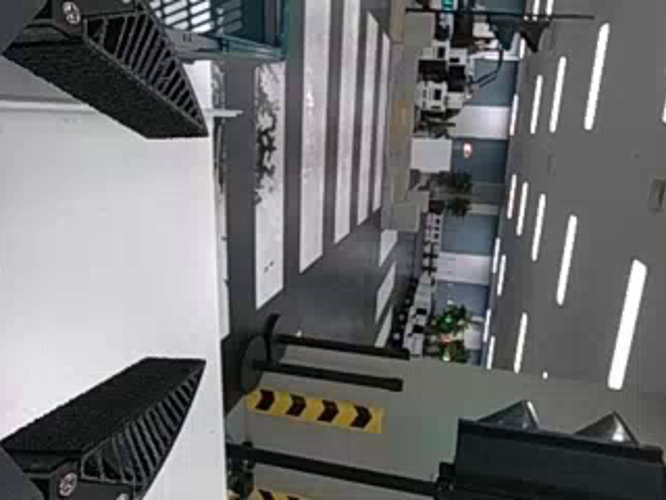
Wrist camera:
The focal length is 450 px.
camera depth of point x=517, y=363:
8.44 m
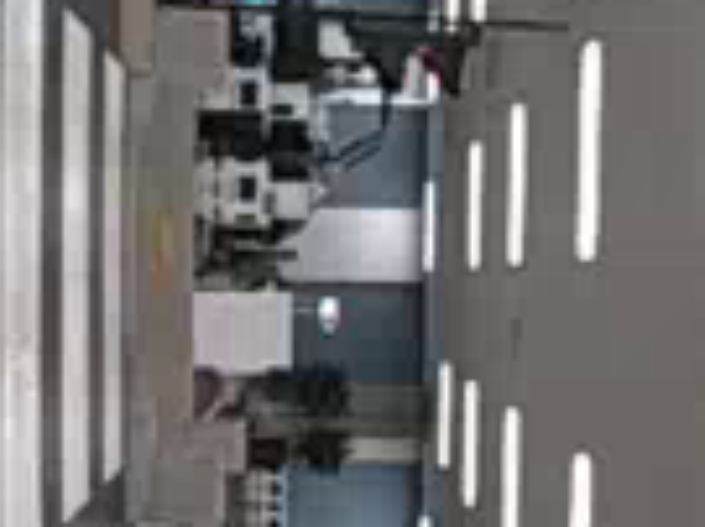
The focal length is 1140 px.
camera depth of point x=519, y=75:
8.65 m
